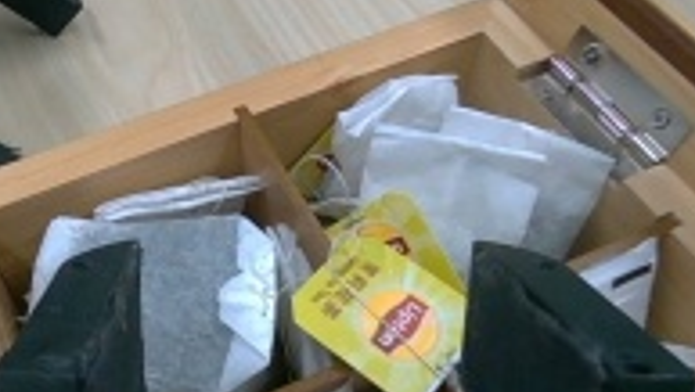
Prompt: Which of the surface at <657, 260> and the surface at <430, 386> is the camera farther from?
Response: The more distant is the surface at <657, 260>.

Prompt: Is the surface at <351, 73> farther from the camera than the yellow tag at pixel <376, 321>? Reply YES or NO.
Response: YES

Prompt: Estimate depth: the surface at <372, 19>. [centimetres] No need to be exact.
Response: Looks like 33 cm.

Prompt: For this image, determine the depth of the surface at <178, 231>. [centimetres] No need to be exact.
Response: Its depth is about 16 cm.

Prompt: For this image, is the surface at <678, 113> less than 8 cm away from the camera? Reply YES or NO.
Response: NO

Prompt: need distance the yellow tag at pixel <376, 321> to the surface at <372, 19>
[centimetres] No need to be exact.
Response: It's about 20 cm.

